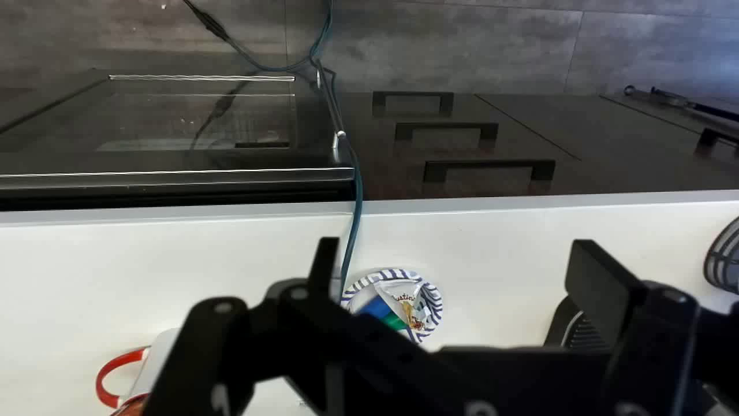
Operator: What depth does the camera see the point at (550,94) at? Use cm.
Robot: About 142.0 centimeters from the camera.
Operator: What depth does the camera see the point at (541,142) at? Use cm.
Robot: About 88.1 centimeters from the camera.
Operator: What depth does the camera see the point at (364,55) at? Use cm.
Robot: About 128.8 centimeters from the camera.
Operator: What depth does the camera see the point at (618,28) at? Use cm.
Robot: About 136.8 centimeters from the camera.
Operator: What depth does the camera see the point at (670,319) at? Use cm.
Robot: About 10.0 centimeters from the camera.
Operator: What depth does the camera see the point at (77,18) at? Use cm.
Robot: About 115.3 centimeters from the camera.
